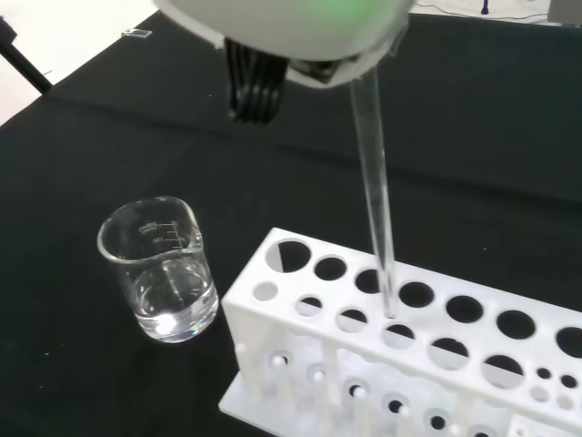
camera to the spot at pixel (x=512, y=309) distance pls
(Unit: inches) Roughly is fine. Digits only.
13
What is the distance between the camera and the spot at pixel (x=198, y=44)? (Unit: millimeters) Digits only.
808
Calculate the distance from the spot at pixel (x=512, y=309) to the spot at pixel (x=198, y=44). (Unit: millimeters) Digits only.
630
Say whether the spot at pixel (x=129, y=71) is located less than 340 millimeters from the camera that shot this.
Nope
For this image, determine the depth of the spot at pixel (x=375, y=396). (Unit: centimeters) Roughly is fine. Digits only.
38
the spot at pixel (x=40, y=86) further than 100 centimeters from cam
Nope
